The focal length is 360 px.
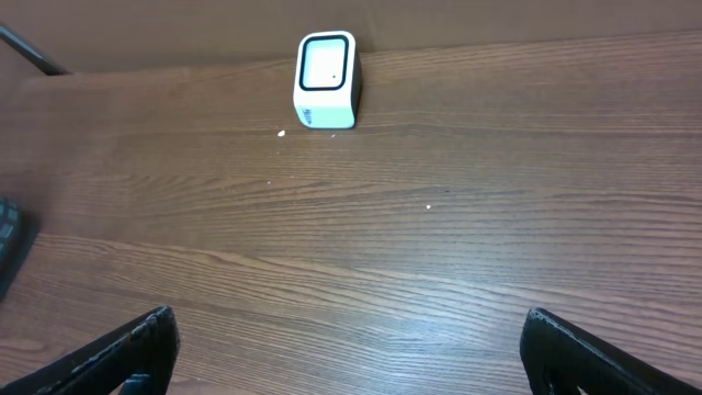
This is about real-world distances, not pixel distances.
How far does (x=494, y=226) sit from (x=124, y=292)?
528mm

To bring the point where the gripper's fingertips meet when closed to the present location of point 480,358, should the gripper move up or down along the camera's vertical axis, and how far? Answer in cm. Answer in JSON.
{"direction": "down", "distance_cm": 13.7}

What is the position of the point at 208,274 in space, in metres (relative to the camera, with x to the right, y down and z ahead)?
(-0.196, 0.111, 0.501)

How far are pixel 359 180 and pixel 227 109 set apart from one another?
0.300m

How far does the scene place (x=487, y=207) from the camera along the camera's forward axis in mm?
444

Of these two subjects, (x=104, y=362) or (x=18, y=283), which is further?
(x=18, y=283)

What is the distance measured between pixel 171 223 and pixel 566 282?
54.7 centimetres

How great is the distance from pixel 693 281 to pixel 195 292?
0.581 meters

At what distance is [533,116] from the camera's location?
48.4 centimetres

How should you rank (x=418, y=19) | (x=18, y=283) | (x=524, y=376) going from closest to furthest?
(x=524, y=376) < (x=418, y=19) < (x=18, y=283)

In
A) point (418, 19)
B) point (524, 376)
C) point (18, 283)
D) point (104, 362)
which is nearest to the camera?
point (104, 362)

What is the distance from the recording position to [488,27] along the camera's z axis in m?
0.537

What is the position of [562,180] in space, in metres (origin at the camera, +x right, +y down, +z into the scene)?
(0.265, -0.019, 0.436)

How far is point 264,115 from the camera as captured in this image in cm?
61.0

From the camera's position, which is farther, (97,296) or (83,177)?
(83,177)

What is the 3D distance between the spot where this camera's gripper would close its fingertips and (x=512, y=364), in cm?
35.0

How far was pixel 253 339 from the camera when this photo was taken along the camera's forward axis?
0.445 meters

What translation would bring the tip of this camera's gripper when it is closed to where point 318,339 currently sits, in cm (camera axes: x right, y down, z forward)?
(-3.5, 13.7, 33.0)

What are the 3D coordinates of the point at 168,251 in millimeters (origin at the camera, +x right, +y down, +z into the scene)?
(-271, 85, 536)

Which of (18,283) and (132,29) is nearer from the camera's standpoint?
(18,283)

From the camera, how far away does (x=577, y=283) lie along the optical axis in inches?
15.08

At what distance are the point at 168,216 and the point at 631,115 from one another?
673 mm

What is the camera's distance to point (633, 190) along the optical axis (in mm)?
411

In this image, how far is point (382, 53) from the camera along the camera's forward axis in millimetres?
606

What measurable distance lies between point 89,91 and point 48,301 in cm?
46.5

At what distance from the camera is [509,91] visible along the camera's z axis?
0.511 m

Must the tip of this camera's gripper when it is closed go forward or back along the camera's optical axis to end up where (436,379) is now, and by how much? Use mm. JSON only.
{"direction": "forward", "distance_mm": 283}
